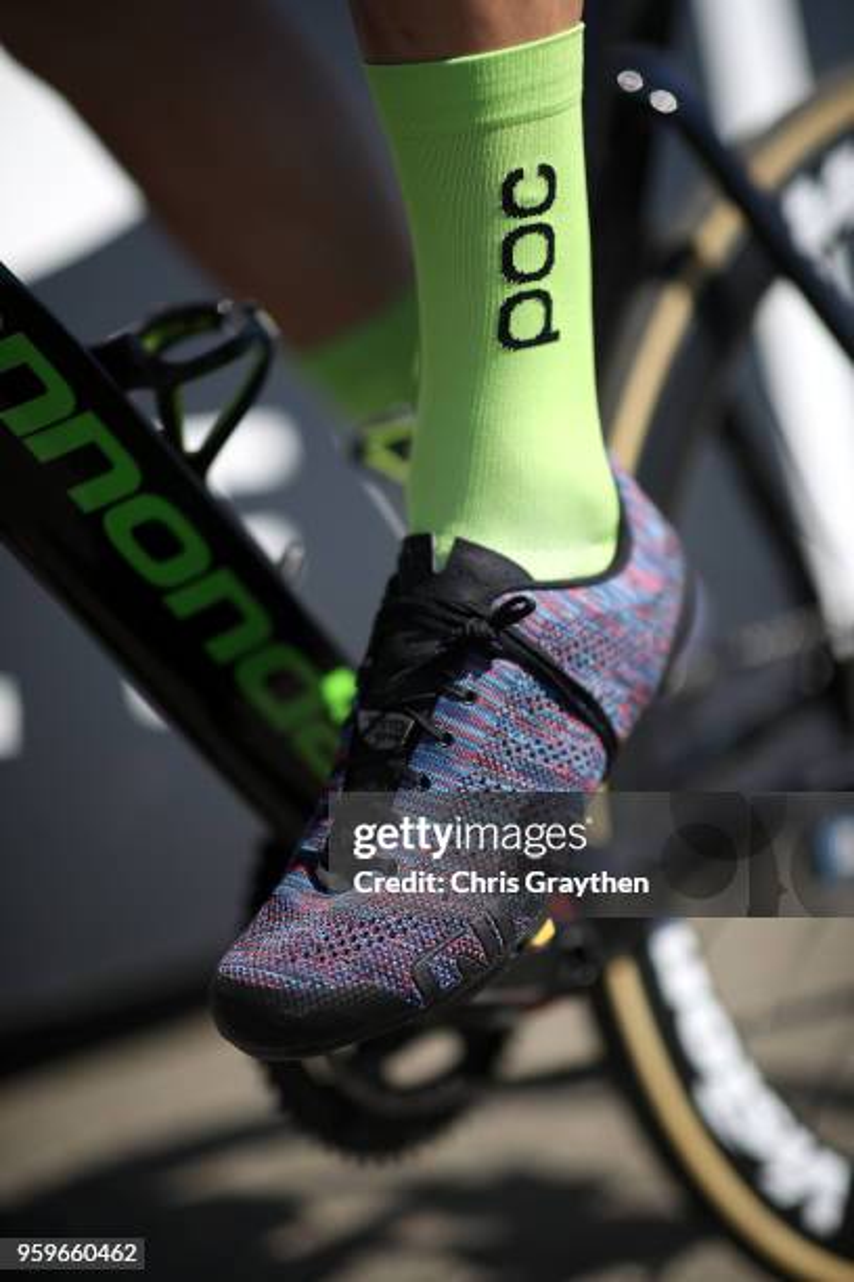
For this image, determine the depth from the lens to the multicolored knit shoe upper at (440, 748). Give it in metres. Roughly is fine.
0.72
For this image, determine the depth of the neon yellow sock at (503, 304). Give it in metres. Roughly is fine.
0.73
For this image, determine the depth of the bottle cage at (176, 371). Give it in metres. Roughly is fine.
0.82
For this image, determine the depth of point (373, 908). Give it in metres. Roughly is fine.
0.70
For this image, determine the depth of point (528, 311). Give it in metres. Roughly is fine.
0.73
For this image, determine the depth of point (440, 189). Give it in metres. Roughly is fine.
0.71
